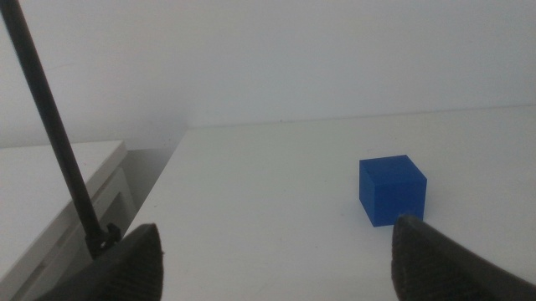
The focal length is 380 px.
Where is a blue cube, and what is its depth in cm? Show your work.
Position in the image: (393, 190)
Endpoints: (359, 194), (425, 186)
Apparent size = sqrt((425 - 359)^2 + (194 - 186)^2) = 66 px
Physical size ≈ 6.8 cm
Depth = focal length * physical size / apparent size = 380 * 6.8 / 66 = 39.2 cm
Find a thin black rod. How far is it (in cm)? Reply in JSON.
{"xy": [54, 135], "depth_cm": 43.1}
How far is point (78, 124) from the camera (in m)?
0.677
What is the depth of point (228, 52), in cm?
59.7
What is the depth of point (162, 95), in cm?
64.0
